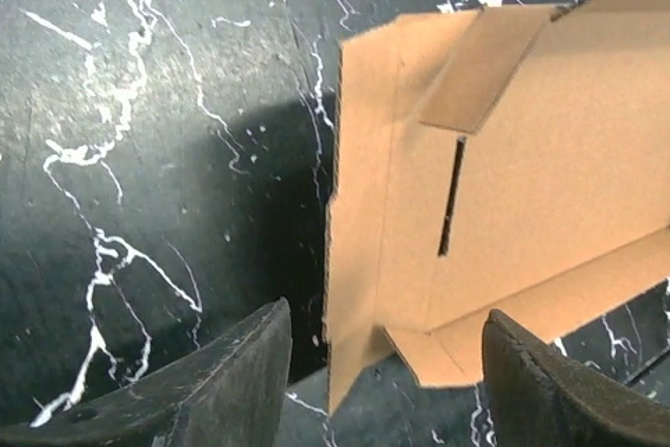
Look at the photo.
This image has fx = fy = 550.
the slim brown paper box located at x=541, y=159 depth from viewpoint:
219 mm
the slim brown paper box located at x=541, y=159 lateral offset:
right: 62 mm
